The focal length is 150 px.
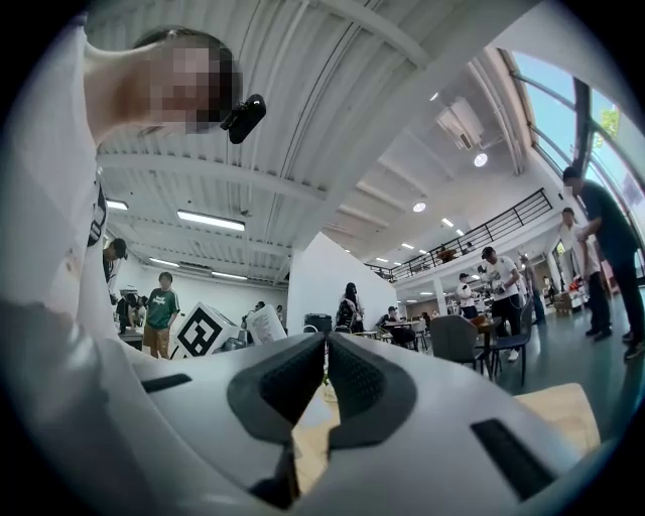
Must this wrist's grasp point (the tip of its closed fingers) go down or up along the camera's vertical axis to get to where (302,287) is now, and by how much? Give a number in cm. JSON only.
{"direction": "down", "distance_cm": 59.8}

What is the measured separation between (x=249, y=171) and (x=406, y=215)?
22.181 ft

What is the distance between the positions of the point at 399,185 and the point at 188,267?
8137 millimetres

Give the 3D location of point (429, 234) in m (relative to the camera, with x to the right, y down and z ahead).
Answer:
(4.648, -1.052, 5.957)

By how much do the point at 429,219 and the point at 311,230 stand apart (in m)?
5.526

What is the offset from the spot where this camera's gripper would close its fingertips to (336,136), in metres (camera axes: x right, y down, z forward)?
(0.129, -1.424, 1.342)

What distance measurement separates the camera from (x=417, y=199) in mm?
5645

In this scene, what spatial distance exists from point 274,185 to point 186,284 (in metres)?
4.817

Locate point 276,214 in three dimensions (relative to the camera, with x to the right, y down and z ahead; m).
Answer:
(-0.881, -0.794, 2.629)

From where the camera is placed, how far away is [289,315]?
112.96 inches

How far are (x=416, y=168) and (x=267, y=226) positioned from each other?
520.8 centimetres

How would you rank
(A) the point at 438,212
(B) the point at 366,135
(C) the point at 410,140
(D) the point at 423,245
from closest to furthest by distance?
(B) the point at 366,135
(C) the point at 410,140
(A) the point at 438,212
(D) the point at 423,245

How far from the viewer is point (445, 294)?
5.110 meters

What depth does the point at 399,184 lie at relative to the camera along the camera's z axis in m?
5.099

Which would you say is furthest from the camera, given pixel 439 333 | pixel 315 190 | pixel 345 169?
pixel 315 190

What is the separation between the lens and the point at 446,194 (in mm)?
4742

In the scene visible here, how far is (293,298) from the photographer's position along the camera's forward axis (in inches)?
119.70

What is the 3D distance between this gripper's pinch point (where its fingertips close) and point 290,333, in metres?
3.038

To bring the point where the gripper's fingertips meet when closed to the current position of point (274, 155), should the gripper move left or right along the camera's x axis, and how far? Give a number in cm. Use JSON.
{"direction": "left", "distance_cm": 62.0}

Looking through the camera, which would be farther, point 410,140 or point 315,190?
point 410,140

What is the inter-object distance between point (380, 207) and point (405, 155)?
2.396m

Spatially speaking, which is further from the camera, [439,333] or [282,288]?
[282,288]

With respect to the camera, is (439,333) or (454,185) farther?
(454,185)

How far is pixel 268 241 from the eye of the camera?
11.225 feet

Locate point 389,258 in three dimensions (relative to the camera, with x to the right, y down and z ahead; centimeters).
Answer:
(303.2, 2.8, 686.5)

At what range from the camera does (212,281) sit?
4396 mm

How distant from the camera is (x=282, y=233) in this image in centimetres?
315.0
